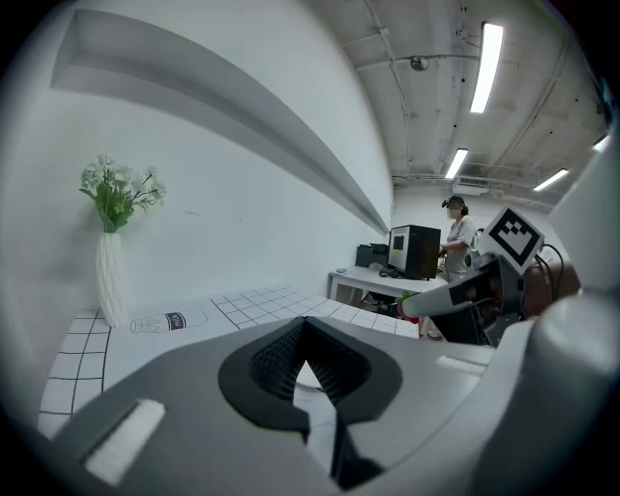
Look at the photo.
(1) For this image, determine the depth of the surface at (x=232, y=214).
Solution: roughly 488 millimeters
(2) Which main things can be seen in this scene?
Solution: Vase of flowers, tables, black box-shaped machine, person, robot arm, square black-and-white marker, ceiling lights
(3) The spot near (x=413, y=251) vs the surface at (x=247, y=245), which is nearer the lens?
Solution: the surface at (x=247, y=245)
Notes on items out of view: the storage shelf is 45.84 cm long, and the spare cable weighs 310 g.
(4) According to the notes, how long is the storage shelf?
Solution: 45.84 cm
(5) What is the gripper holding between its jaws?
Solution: Nothing plain to see
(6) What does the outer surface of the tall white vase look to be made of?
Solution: Ceramic or plastic
